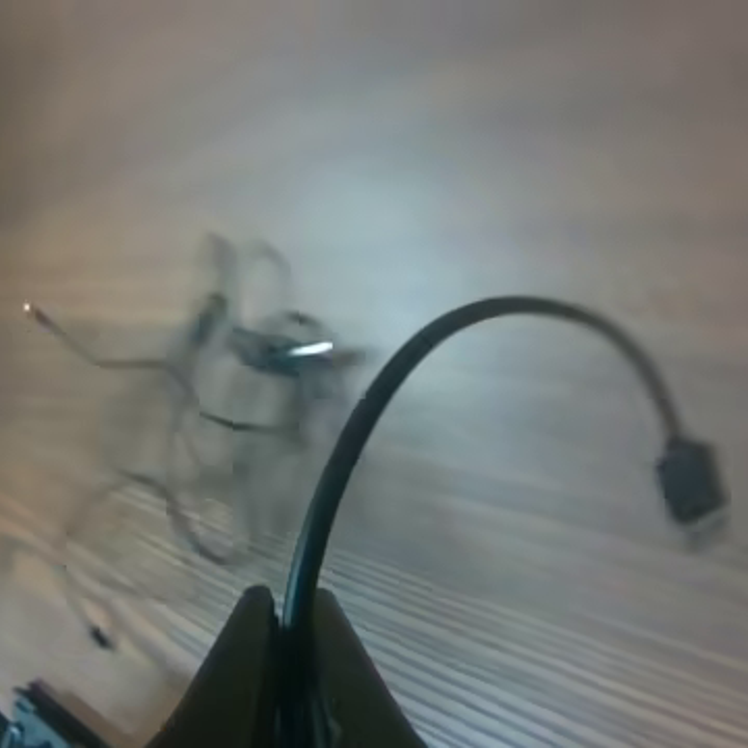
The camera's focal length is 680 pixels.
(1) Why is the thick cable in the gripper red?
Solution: It isn't red; the thick cable in the gripper is black.
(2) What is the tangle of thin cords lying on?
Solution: A wood-grain surface.
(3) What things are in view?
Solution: A thick black cable with a connector, a tangle of thinner dark cords, dark gripper fingers and a wood-grain surface.
(4) The black plug at pixel (x=690, y=483) — depth (inches)?
Solution: Relative to the camera, the black plug at pixel (x=690, y=483) sits at a depth of 10.8 inches.
